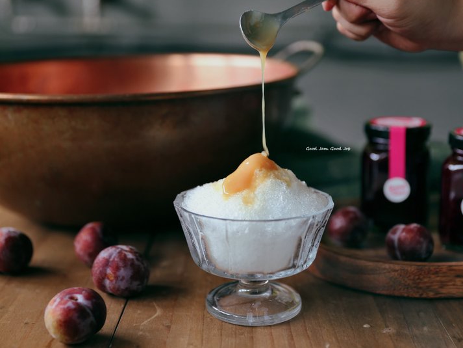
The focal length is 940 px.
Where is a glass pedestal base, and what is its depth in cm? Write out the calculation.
Pixel: (253, 302)
Opposite edges: (206, 302), (300, 303)
Size in pixels = √((300 - 206)² + (303 - 302)²) = 94 px
Physical size ≈ 6.4 cm
Distance from the camera = focal length · physical size / size in pixels = 940 · 6.4 / 94 = 64.0 cm
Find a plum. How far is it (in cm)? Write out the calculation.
Pixel: (75, 315)
Opposite edges: (46, 327), (104, 302)
Size in pixels = √((104 - 46)² + (327 - 302)²) = 63 px
Physical size ≈ 3.9 cm
Distance from the camera = focal length · physical size / size in pixels = 940 · 3.9 / 63 = 58.2 cm
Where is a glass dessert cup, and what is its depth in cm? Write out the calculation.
Pixel: (253, 261)
Opposite edges: (193, 260), (313, 260)
Size in pixels = 313 - 193 = 120 px
Physical size ≈ 7.7 cm
Distance from the camera = focal length · physical size / size in pixels = 940 · 7.7 / 120 = 60.3 cm
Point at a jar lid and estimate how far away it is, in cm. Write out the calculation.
Pixel: (408, 122)
Opposite edges: (364, 127), (430, 129)
Size in pixels = √((430 - 364)² + (129 - 127)²) = 66 px
Physical size ≈ 5.3 cm
Distance from the camera = focal length · physical size / size in pixels = 940 · 5.3 / 66 = 75.5 cm
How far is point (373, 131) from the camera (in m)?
0.75
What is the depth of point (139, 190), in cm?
73.7
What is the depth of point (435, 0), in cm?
68.9
